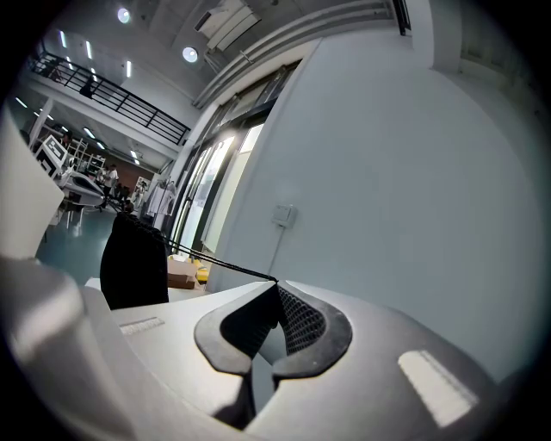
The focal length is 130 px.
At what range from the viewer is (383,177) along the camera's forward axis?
359 millimetres

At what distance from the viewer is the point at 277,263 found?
50.0 centimetres

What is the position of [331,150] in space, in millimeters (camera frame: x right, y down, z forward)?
(240, -286, 501)

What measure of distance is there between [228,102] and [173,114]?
2347 millimetres

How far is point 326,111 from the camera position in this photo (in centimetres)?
56.6

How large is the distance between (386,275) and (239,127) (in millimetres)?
2358

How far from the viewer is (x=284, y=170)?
0.61m

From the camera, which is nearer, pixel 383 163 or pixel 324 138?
pixel 383 163

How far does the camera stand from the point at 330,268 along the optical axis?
15.27 inches

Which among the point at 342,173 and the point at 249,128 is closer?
the point at 342,173

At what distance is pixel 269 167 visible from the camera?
26.39 inches

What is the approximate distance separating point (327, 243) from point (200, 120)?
5548 millimetres

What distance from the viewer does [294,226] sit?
19.86 inches

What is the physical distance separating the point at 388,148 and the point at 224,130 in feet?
8.73

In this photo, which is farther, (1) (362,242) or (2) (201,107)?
(2) (201,107)

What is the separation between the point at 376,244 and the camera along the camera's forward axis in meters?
0.33

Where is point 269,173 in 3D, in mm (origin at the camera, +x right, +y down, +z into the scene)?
(-35, -226, 662)
